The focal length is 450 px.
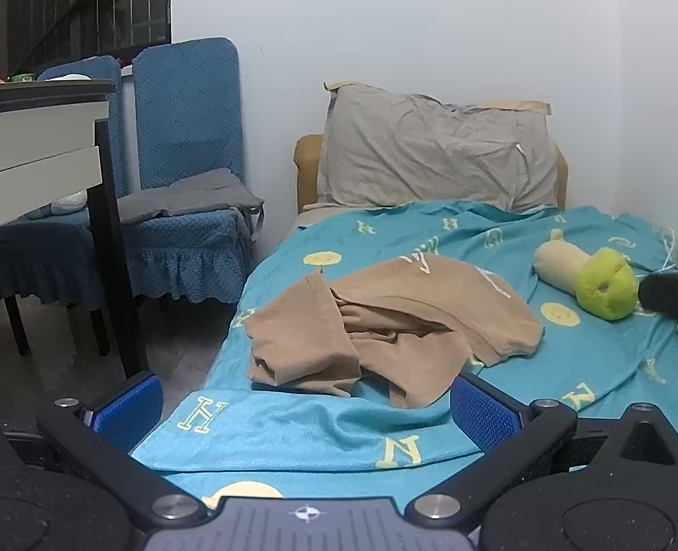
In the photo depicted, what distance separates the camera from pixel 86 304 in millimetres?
1120

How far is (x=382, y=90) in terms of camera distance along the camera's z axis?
1.292 meters

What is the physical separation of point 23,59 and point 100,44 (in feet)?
1.344

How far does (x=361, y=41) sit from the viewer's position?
4.090ft

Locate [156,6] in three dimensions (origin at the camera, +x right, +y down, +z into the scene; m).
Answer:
(-0.634, -0.961, 1.289)

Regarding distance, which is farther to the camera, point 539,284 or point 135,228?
point 135,228

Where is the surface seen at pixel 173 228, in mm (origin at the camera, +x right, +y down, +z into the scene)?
(-405, -115, 1046)

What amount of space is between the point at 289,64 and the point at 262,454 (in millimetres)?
1244

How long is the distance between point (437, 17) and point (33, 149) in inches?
46.63

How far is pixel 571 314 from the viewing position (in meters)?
0.601

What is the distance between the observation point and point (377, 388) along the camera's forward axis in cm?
44.6

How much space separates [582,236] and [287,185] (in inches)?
35.43

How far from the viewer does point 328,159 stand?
3.972ft

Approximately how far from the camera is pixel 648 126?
1.112 metres

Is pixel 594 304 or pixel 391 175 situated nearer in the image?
pixel 594 304

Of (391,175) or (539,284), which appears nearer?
(539,284)

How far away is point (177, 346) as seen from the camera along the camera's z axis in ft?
4.163

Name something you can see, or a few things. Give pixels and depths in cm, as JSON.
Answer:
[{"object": "bed", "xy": [603, 361], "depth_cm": 47.9}, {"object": "tan garment", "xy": [387, 325], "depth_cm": 50.1}]
